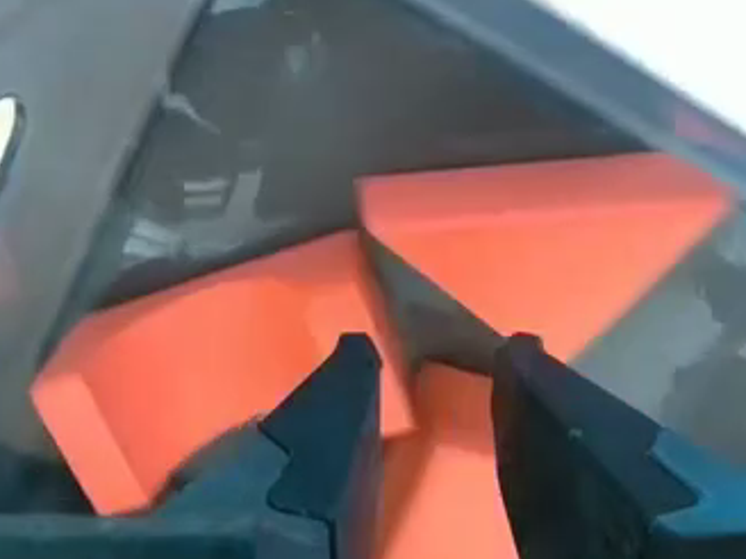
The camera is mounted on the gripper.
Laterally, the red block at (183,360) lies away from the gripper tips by 0.041 metres left.
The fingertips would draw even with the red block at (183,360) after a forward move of 0.021 metres.
